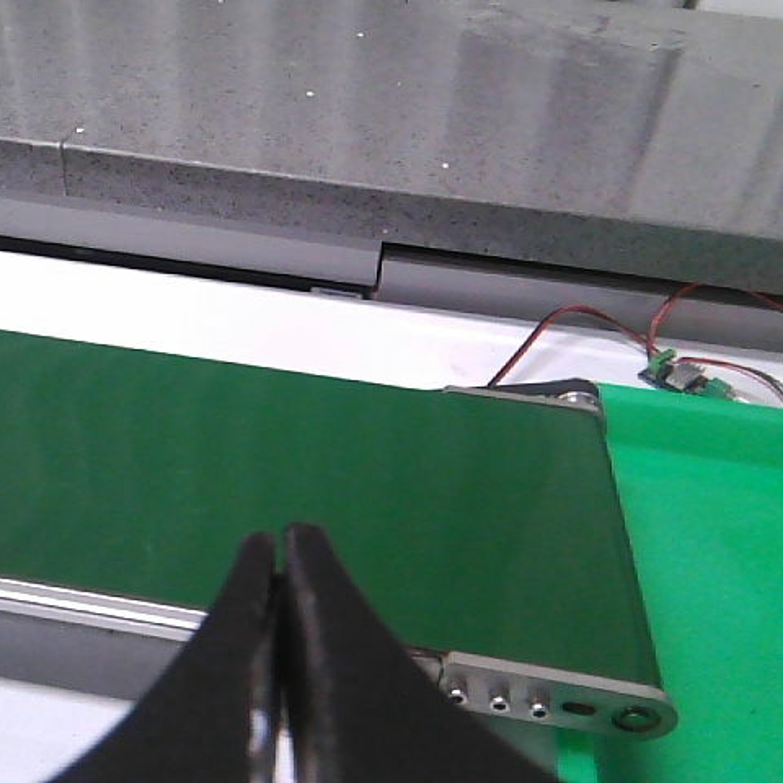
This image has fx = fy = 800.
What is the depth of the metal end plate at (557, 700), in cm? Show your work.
Real span: about 2.1 cm
Edge pixels: (538, 724), (547, 667)
Span in pixels = sqrt((547 - 538)^2 + (724 - 667)^2) = 58 px
Depth = focal length * real span / span in pixels = 800 * 2.1 / 58 = 29.0 cm
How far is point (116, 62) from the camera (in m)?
0.70
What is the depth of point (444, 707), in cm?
7.0
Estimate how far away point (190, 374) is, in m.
0.40
